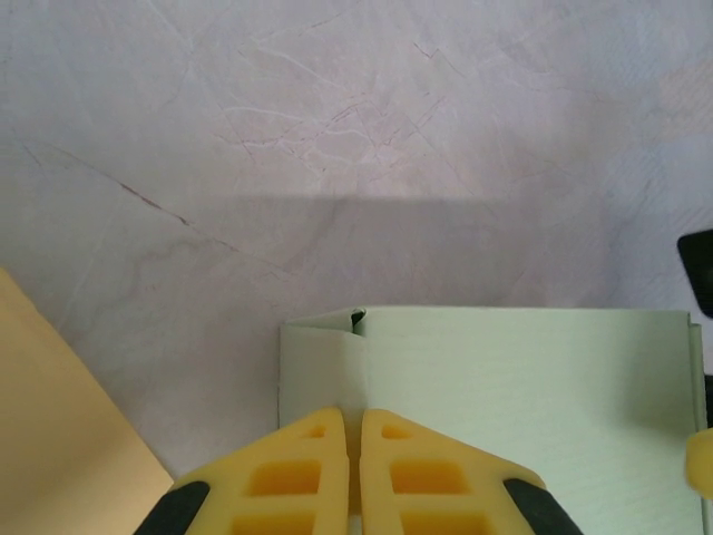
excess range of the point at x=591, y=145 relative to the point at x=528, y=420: 142 millimeters
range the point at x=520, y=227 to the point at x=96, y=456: 186 millimeters
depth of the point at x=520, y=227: 207 millimeters
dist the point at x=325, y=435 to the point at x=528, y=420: 67 millimeters
